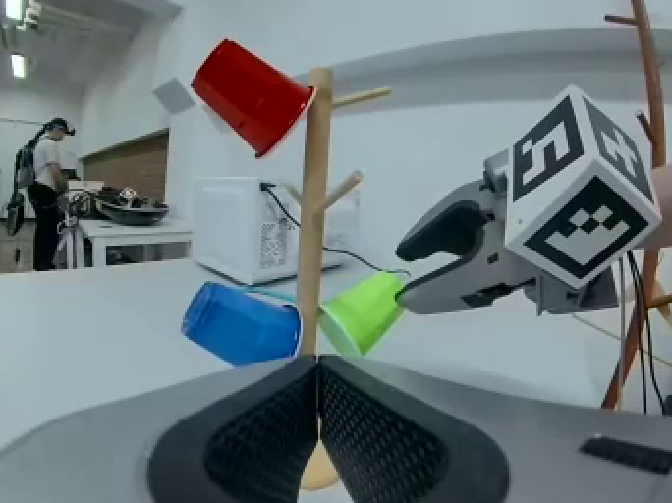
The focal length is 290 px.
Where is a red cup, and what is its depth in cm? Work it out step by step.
Location: (256, 97)
Endpoints: (224, 121), (270, 67)
Apparent size = √((270 − 224)² + (121 − 67)²) = 71 px
Real size ≈ 5.1 cm
Depth = focal length × real size / apparent size = 290 × 5.1 / 71 = 20.8 cm
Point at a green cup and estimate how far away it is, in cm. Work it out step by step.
Location: (360, 313)
Endpoints: (352, 289), (380, 338)
Apparent size = √((380 − 352)² + (338 − 289)²) = 56 px
Real size ≈ 5.1 cm
Depth = focal length × real size / apparent size = 290 × 5.1 / 56 = 26.4 cm
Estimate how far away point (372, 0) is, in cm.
96.4
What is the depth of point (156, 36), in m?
2.633
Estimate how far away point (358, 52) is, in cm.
100.6
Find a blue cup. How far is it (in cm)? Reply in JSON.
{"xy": [242, 327], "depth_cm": 20.3}
